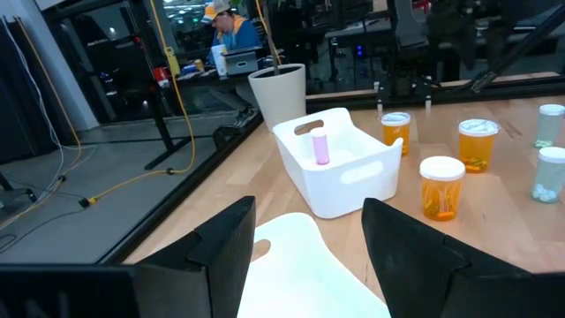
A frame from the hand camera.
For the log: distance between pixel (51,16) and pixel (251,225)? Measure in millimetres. 4883mm.
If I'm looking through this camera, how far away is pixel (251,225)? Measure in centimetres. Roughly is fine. 9cm.
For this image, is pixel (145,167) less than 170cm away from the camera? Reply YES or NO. NO.
